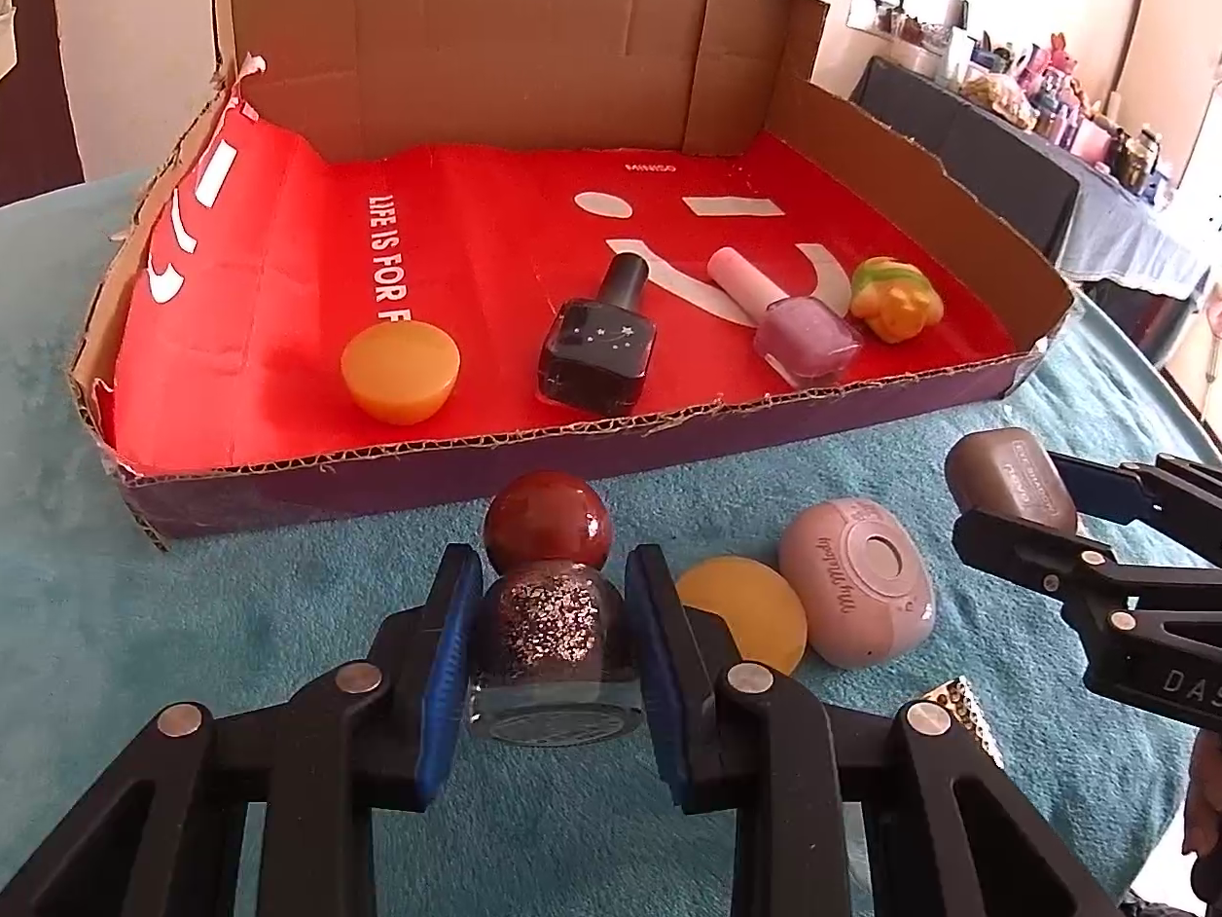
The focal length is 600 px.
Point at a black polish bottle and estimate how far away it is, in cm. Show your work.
Position in the image: (599, 354)
Opposite edges: (557, 318), (654, 344)
Size in the image = √((654 - 557)² + (344 - 318)²) = 100 px
Real size ≈ 3.3 cm
Depth = focal length · real size / size in the image = 600 · 3.3 / 100 = 19.8 cm
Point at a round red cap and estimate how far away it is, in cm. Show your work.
Position in the image: (548, 531)
Opposite edges: (482, 526), (609, 516)
Size in the image = √((609 - 482)² + (526 - 516)²) = 127 px
Real size ≈ 2.5 cm
Depth = focal length · real size / size in the image = 600 · 2.5 / 127 = 11.8 cm
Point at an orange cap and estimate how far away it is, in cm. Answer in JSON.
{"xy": [402, 374], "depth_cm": 17.8}
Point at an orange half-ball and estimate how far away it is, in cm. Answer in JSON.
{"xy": [745, 612], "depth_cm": 13.6}
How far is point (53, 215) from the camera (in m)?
0.283
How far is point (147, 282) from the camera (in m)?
0.144
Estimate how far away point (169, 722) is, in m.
0.061
